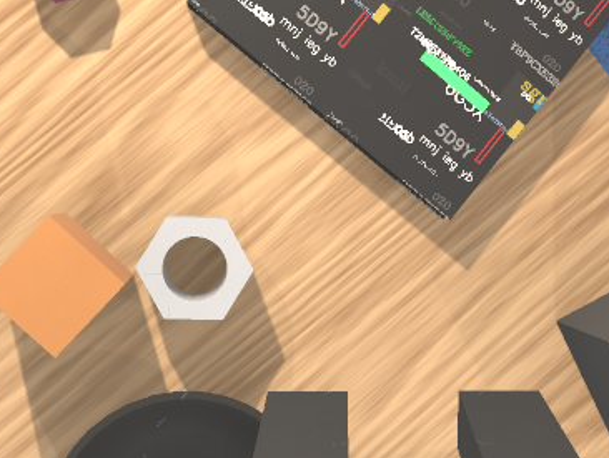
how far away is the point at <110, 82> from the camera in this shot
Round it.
Close to 0.35 metres.
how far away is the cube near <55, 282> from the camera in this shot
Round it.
Close to 0.32 metres.
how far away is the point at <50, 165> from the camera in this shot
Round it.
Close to 0.35 metres.
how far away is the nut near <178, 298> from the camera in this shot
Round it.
Close to 0.34 metres.
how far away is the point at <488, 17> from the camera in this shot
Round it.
Close to 0.35 metres.
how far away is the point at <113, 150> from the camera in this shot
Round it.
Close to 0.35 metres.
